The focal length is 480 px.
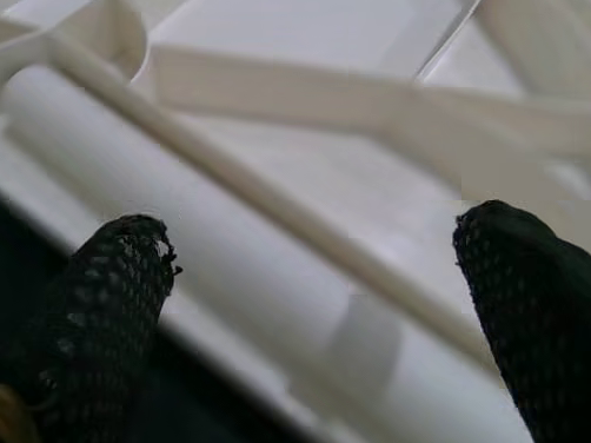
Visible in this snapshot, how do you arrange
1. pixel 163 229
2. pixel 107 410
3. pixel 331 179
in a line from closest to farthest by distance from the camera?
pixel 107 410 < pixel 163 229 < pixel 331 179

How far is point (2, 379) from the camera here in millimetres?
56

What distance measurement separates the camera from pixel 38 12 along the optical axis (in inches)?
7.03

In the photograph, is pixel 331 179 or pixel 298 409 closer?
pixel 298 409

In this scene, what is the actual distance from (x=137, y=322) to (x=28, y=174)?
0.097m

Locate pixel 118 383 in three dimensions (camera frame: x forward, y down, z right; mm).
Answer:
(67, 23, -25)

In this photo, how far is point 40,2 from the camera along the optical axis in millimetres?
182

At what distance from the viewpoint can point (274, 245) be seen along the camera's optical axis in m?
0.137

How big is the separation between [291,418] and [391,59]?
0.504 ft

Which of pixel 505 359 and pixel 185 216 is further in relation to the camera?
pixel 185 216

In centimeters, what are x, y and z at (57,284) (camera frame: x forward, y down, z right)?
(7.3, 1.0, -3.7)

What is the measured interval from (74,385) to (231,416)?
88mm

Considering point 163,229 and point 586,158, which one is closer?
point 163,229

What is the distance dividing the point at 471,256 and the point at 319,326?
51 millimetres

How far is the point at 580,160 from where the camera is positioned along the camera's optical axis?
0.198 metres

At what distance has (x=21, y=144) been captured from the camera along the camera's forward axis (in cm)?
15.0

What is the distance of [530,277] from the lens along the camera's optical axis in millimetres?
75

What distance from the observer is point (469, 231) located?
9.4 cm

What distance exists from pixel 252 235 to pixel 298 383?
0.043 meters

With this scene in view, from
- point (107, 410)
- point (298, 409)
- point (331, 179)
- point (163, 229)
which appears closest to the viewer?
point (107, 410)

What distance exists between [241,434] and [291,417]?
17mm

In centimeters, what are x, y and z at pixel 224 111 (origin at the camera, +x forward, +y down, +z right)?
(17.6, -4.1, -2.7)

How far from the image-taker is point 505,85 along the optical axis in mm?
215
